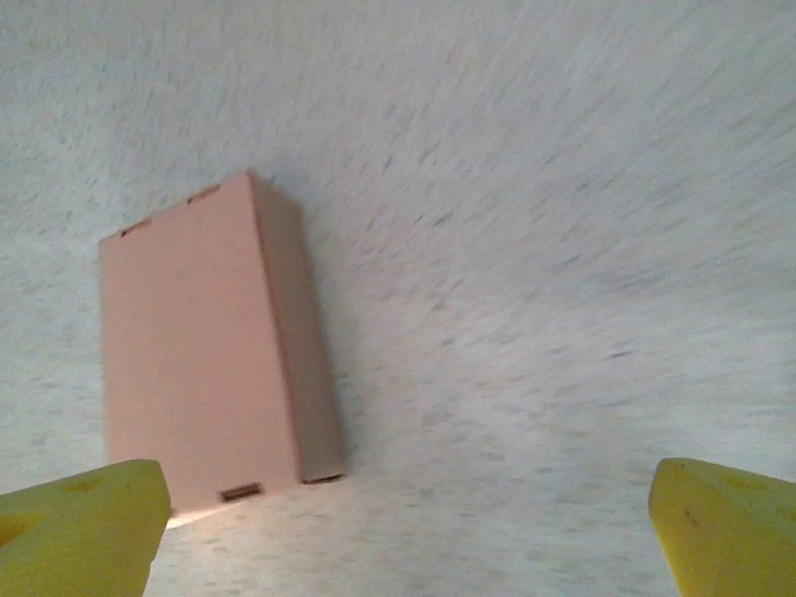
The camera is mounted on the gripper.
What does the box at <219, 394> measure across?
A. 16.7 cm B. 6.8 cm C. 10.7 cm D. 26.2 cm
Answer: C. 10.7 cm
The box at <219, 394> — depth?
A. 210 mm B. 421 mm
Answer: A. 210 mm
